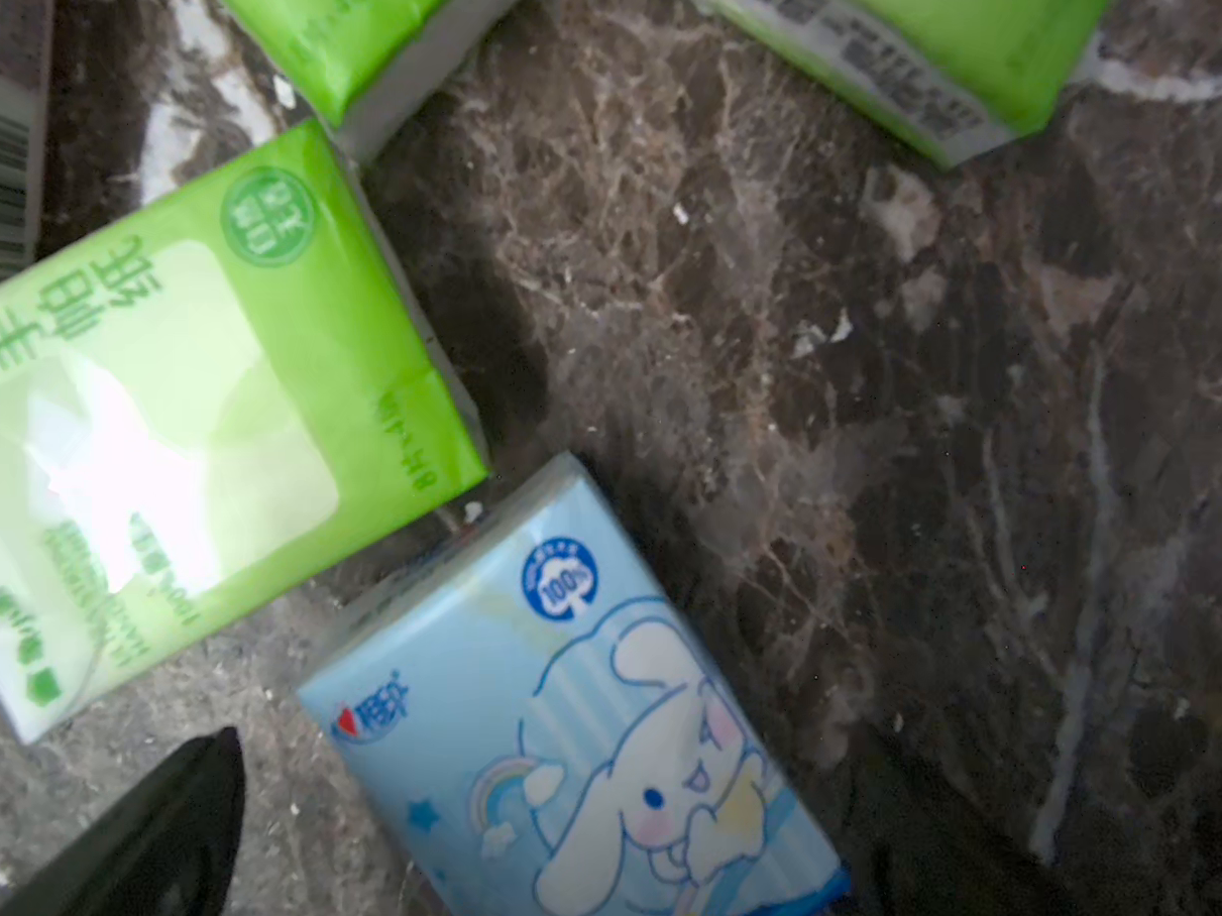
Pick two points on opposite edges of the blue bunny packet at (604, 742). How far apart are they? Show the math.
Physical size: about 5.1 cm
Edges: (418, 870), (716, 666)
Size in the image = sqrt((716 - 418)^2 + (870 - 666)^2) = 361 px
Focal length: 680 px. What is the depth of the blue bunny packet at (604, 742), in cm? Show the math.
Depth = focal length * physical size / size in the image = 680 * 5.1 / 361 = 9.6 cm
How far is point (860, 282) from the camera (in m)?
0.124
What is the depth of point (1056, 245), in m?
0.126
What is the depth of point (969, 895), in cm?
6.8
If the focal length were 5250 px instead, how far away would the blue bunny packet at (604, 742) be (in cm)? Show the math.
Depth = focal length * physical size / size in the image = 5250 * 5.1 / 361 = 74.2 cm
